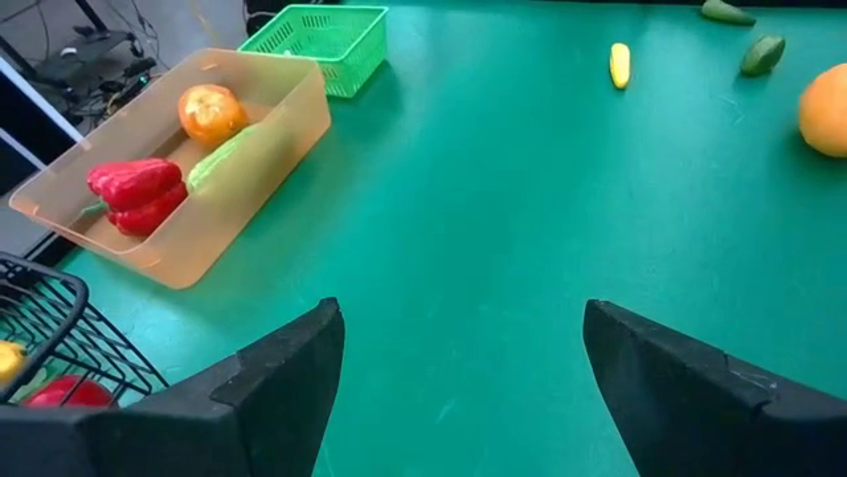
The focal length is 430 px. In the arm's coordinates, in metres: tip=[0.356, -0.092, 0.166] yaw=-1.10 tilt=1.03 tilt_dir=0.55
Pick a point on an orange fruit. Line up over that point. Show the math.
Orange fruit: pixel (825, 94)
Where the gripper would land: (485, 463)
Gap right in the picture ≈ 0.264 m
Gap up in the picture ≈ 0.224 m
Picture right, in the arm's axes = (cos(yaw), sin(yaw)) = (cos(-1.10), sin(-1.10)) = (0.454, -0.891)
Picture up, in the arm's axes = (-sin(yaw), cos(yaw)) = (0.891, 0.454)
Move = gap right × picture right + gap up × picture up = 0.264 × (0.454, -0.891) + 0.224 × (0.891, 0.454) = (0.319, -0.134) m
Target = tip + move = (0.356, -0.092) + (0.319, -0.134) = (0.675, -0.226) m
Distance to move = √(0.319² + (-0.134)²) = 0.346 m
Lined up before moving (within 0.02 m)? 0.346 ≥ 0.02, so no
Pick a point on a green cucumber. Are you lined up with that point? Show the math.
Green cucumber: pixel (765, 51)
Where the gripper would land: (485, 463)
Gap right in the picture ≈ 0.277 m
Gap up in the picture ≈ 0.320 m
Picture right, in the arm's axes = (cos(yaw), sin(yaw)) = (cos(-1.10), sin(-1.10)) = (0.454, -0.891)
Picture up, in the arm's axes = (-sin(yaw), cos(yaw)) = (0.891, 0.454)
Move = gap right × picture right + gap up × picture up = 0.277 × (0.454, -0.891) + 0.320 × (0.891, 0.454) = (0.411, -0.102) m
Target = tip + move = (0.356, -0.092) + (0.411, -0.102) = (0.767, -0.194) m
Distance to move = √(0.411² + (-0.102)²) = 0.423 m
Lined up (within 0.02 m)? 0.423 ≥ 0.02, so no
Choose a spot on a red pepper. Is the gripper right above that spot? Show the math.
Red pepper: pixel (139, 186)
Where the gripper would land: (485, 463)
Gap right in the picture ≈ -0.286 m
Gap up in the picture ≈ 0.219 m
Picture right, in the arm's axes = (cos(yaw), sin(yaw)) = (cos(-1.10), sin(-1.10)) = (0.454, -0.891)
Picture up, in the arm's axes = (-sin(yaw), cos(yaw)) = (0.891, 0.454)
Move = gap right × picture right + gap up × picture up = -0.286 × (0.454, -0.891) + 0.219 × (0.891, 0.454) = (0.065, 0.354) m
Target = tip + move = (0.356, -0.092) + (0.065, 0.354) = (0.421, 0.262) m
Distance to move = √(0.065² + 0.354²) = 0.360 m
Lined up (within 0.02 m)? 0.360 ≥ 0.02, so no
